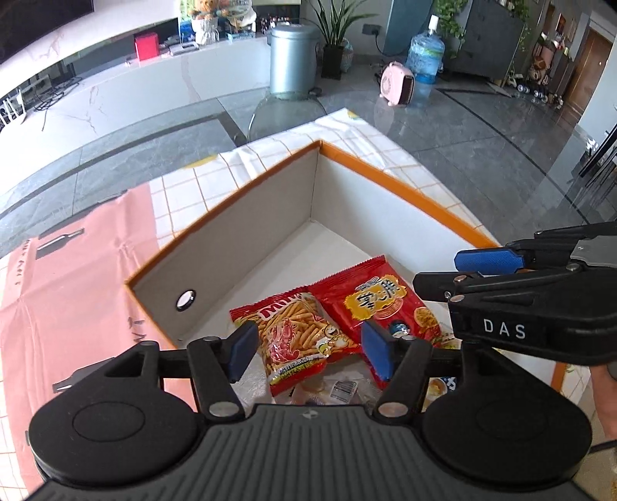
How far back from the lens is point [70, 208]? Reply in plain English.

855 millimetres or so.

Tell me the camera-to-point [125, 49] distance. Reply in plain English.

The depth is 1027 millimetres.

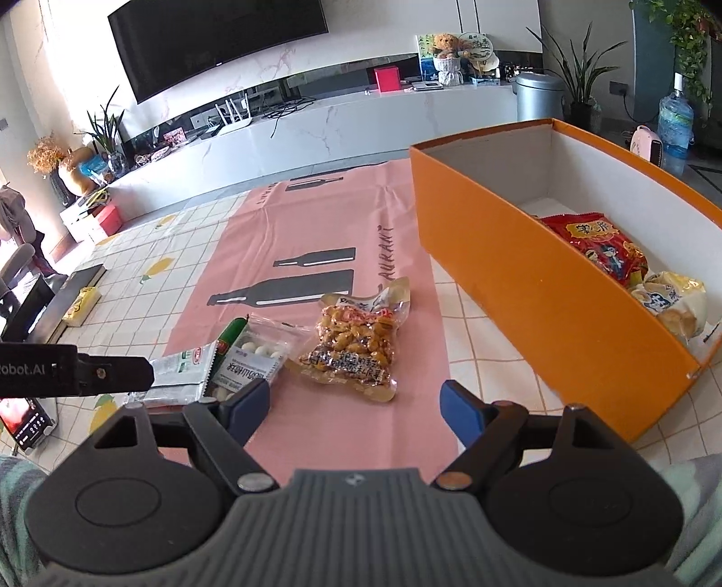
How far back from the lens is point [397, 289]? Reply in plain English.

302 millimetres or so.

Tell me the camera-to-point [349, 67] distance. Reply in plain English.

The depth is 1535 millimetres.

